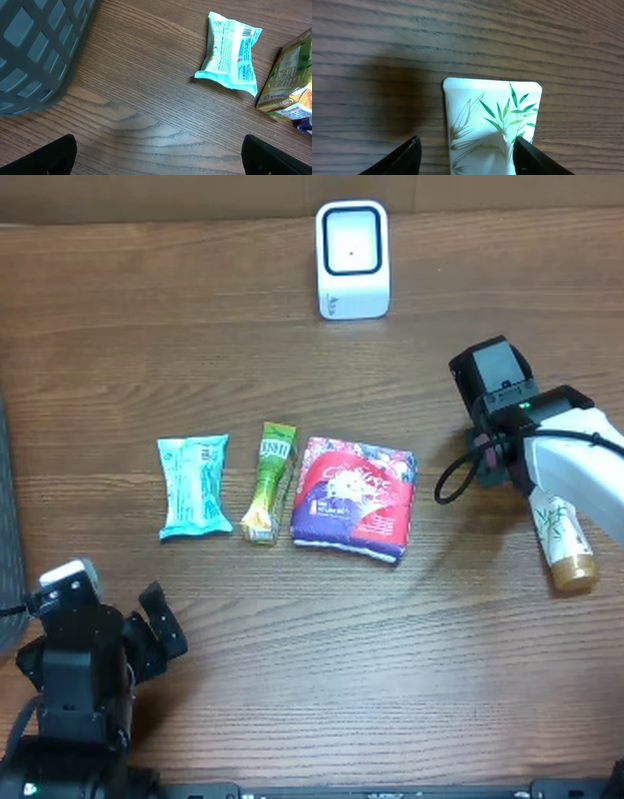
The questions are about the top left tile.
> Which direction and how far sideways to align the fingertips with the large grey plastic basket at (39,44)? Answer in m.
Probably 0.090 m left.
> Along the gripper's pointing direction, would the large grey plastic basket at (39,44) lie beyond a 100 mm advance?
no
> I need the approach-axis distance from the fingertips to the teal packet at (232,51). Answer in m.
Around 0.154 m forward.
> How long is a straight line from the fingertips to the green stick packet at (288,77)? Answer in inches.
8.4 in away.
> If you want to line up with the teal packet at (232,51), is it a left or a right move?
From what I can see, right.
